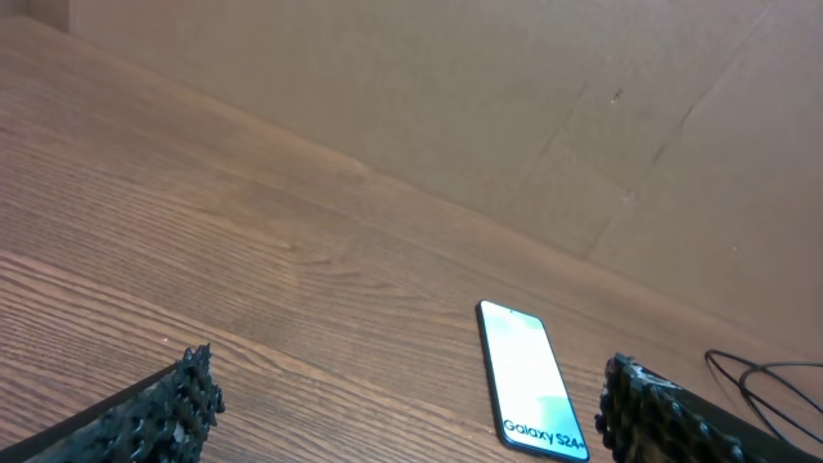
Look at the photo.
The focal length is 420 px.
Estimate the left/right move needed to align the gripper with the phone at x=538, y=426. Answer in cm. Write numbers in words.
Right by ten centimetres
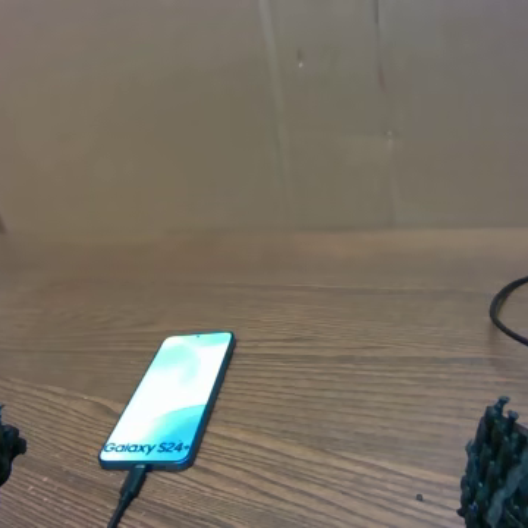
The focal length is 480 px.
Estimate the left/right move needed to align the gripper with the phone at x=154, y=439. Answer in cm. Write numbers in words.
Left by seven centimetres
